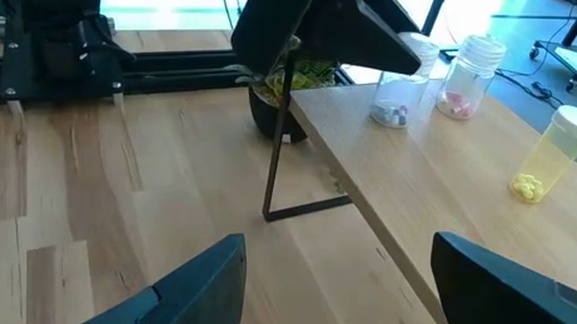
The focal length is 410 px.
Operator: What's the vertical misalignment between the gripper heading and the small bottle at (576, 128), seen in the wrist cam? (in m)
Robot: 0.003 m up
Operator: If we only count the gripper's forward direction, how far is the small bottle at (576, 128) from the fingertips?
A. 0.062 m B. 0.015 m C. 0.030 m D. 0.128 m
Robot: D
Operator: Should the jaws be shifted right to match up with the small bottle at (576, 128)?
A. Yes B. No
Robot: A
